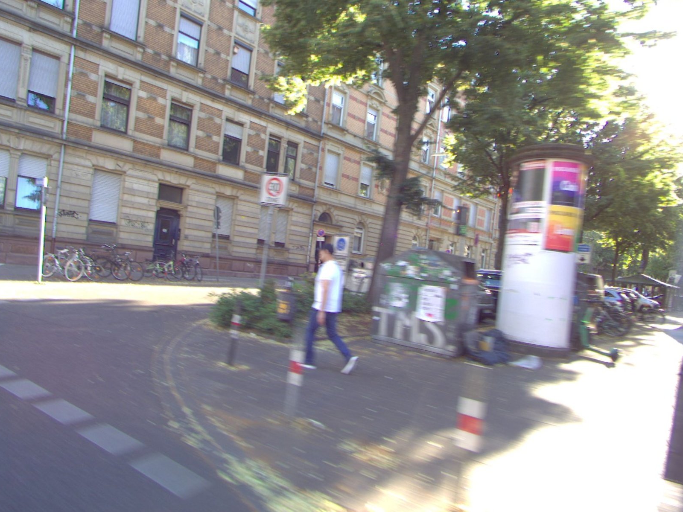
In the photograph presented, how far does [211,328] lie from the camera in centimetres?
784

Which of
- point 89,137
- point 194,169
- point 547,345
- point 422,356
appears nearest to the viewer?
point 422,356

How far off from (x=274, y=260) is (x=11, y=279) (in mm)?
13210

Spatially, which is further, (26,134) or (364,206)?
(364,206)

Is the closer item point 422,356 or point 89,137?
point 422,356

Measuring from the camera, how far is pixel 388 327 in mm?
7800

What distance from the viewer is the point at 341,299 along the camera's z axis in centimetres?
575

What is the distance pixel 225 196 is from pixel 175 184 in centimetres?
263

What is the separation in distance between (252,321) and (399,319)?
8.98ft

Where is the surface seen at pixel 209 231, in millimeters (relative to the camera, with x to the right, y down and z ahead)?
(-6458, -1136, 20355)

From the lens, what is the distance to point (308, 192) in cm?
2472

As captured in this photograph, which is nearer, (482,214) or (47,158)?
(47,158)

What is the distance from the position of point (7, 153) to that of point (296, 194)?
1308 cm

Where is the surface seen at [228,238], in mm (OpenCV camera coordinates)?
(-5832, -846, 21501)

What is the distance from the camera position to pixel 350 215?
2734 centimetres

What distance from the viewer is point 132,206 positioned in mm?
17714

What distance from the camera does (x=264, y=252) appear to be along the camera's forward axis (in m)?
22.9

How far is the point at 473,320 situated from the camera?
7.83 metres

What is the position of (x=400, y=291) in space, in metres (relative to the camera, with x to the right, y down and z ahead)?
(1.08, 0.63, 7.74)

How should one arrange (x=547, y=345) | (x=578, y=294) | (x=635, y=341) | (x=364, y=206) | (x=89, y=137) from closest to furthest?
1. (x=547, y=345)
2. (x=578, y=294)
3. (x=635, y=341)
4. (x=89, y=137)
5. (x=364, y=206)

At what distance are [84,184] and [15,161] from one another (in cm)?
229

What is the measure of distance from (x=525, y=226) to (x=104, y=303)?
9.24m

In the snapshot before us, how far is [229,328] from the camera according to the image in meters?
7.73
